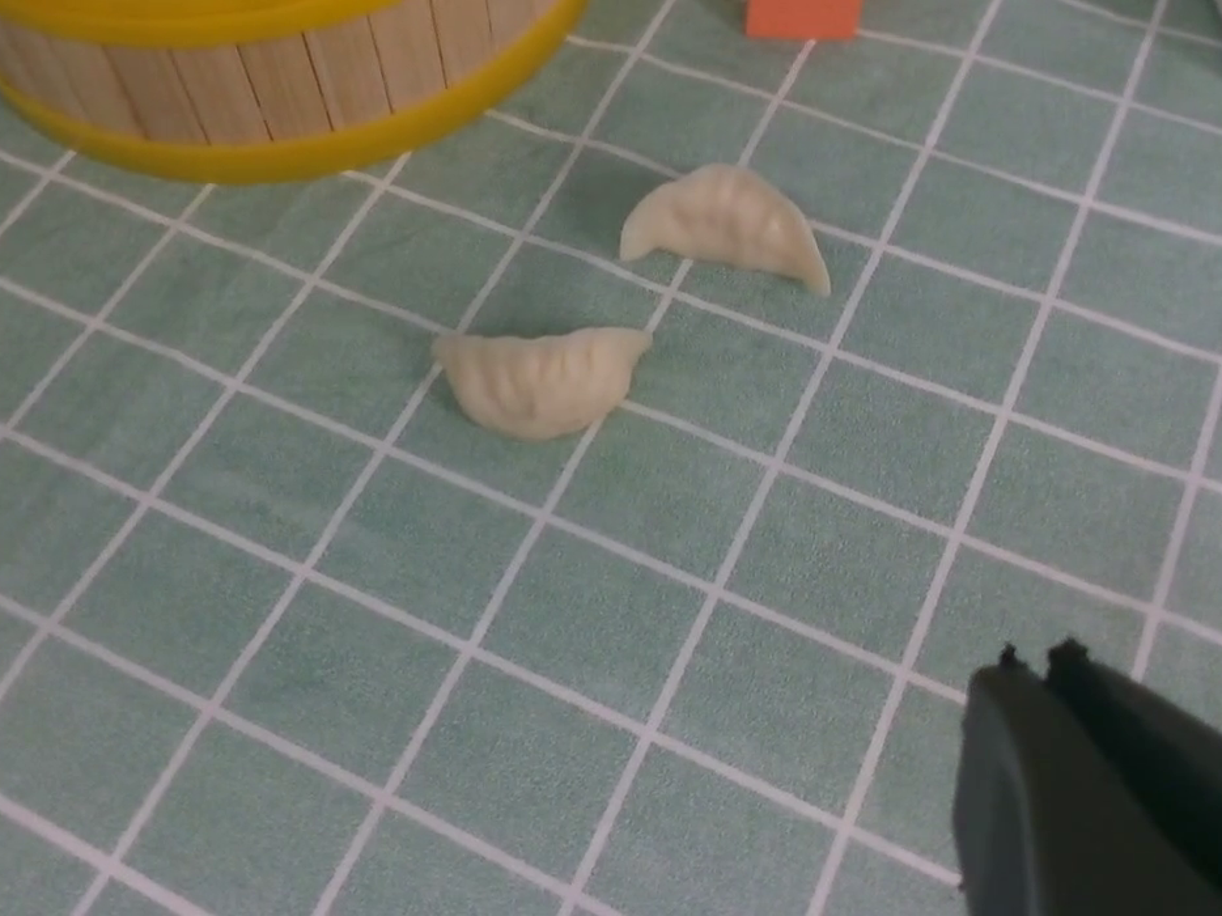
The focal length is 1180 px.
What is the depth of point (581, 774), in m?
0.275
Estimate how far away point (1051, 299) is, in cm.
33.3
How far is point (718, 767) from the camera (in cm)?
27.5
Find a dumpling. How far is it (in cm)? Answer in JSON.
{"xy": [713, 217], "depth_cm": 33.0}
